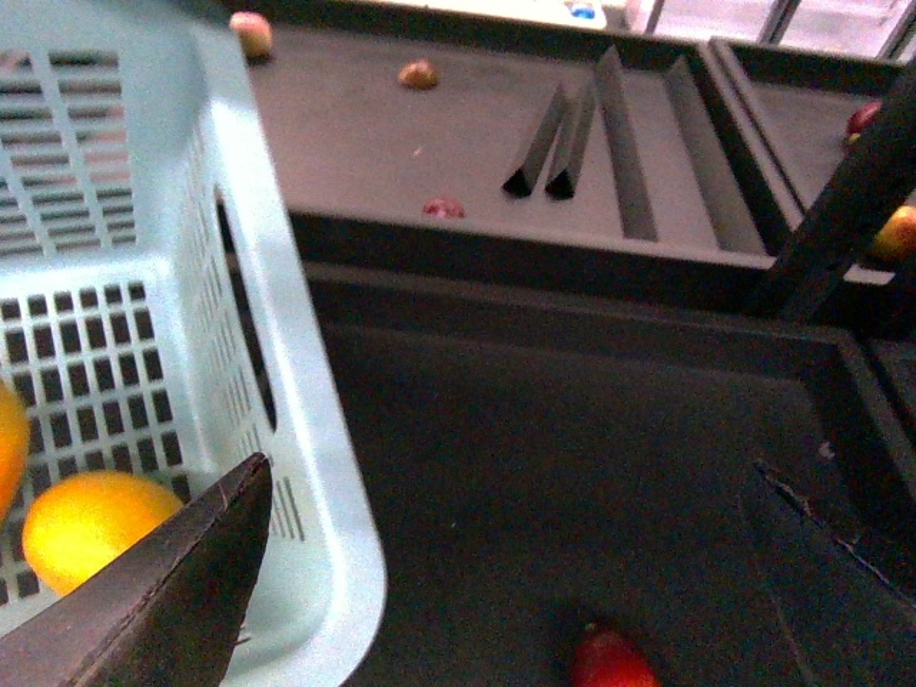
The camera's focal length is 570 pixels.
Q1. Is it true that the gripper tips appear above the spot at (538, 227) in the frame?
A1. no

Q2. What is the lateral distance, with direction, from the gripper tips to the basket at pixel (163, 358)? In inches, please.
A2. left 7.7 in

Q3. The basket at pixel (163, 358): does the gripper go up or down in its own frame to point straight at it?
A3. down

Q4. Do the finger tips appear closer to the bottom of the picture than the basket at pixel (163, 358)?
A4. yes

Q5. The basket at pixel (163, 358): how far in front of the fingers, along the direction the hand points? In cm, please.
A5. 23.3 cm

